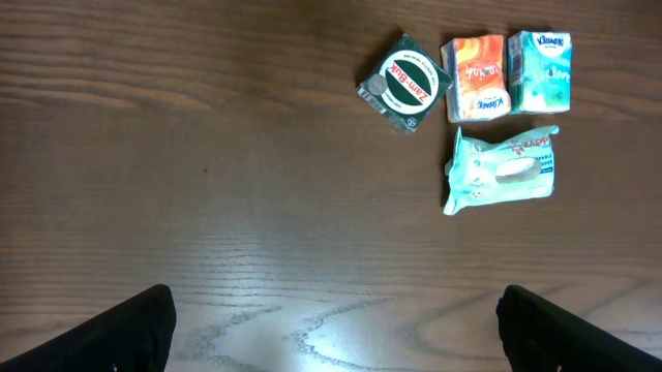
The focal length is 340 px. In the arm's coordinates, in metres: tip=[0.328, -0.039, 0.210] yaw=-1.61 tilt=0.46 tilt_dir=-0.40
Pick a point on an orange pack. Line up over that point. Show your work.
Orange pack: pixel (472, 56)
Spot straight below the gripper: (290, 216)
Error right in the image ≈ 0.157 m
Error up in the image ≈ 0.147 m
Image right, in the arm's axes = (cos(yaw), sin(yaw)) = (cos(-1.61), sin(-1.61)) = (-0.039, -0.999)
Image up, in the arm's axes = (-sin(yaw), cos(yaw)) = (0.999, -0.039)
Move = error right · image right + error up · image up = 0.157 · (-0.039, -0.999) + 0.147 · (0.999, -0.039) = (0.141, -0.163) m
New position = tip + move = (0.328, -0.039) + (0.141, -0.163) = (0.469, -0.202) m
Length of the move = √(0.141² + (-0.163)²) = 0.216 m
Lined up before moving (within 0.02 m)? 0.216 ≥ 0.02, so no
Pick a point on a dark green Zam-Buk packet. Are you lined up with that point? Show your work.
Dark green Zam-Buk packet: pixel (408, 83)
Spot straight below the gripper: (290, 216)
Error right in the image ≈ 0.100 m
Error up in the image ≈ 0.122 m
Image right, in the arm's axes = (cos(yaw), sin(yaw)) = (cos(-1.61), sin(-1.61)) = (-0.039, -0.999)
Image up, in the arm's axes = (-sin(yaw), cos(yaw)) = (0.999, -0.039)
Move = error right · image right + error up · image up = 0.100 · (-0.039, -0.999) + 0.122 · (0.999, -0.039) = (0.118, -0.105) m
New position = tip + move = (0.328, -0.039) + (0.118, -0.105) = (0.446, -0.144) m
Length of the move = √(0.118² + (-0.105)²) = 0.158 m
Lined up (within 0.02 m)? 0.158 ≥ 0.02, so no
